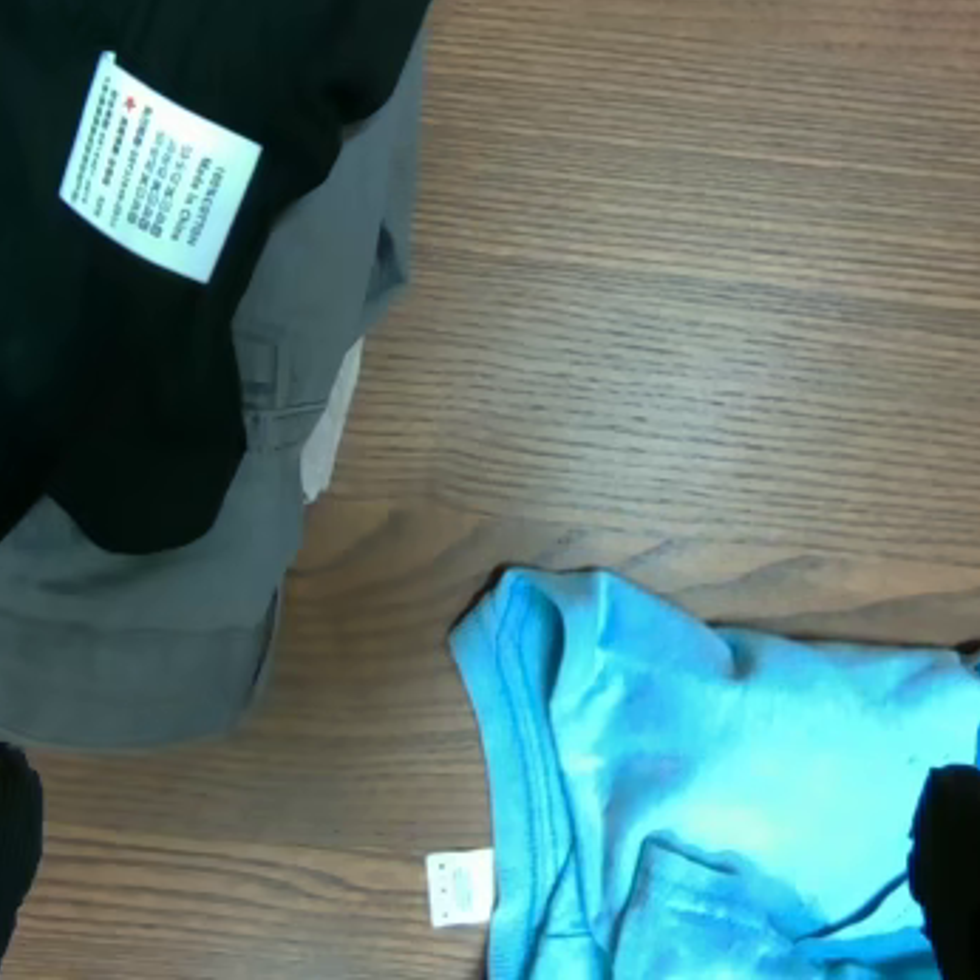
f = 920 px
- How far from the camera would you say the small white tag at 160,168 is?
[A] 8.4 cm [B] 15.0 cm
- [B]
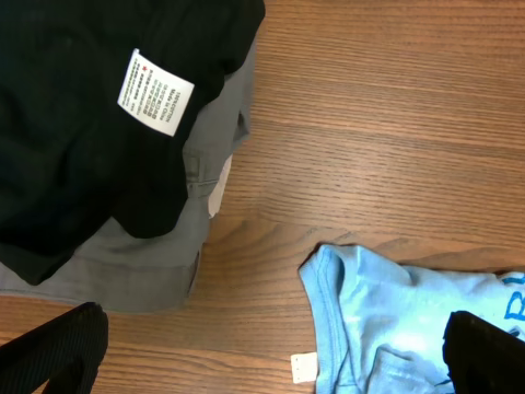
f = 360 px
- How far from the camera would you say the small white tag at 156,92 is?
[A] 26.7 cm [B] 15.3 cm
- [B]
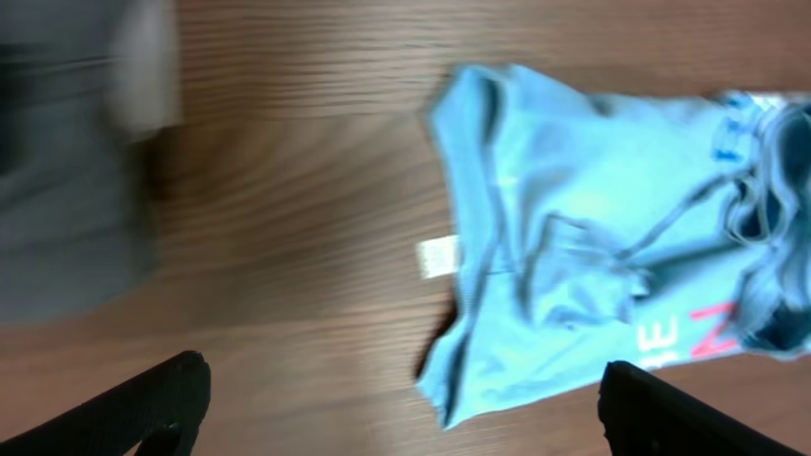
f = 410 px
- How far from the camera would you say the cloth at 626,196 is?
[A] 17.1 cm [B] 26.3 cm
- [B]
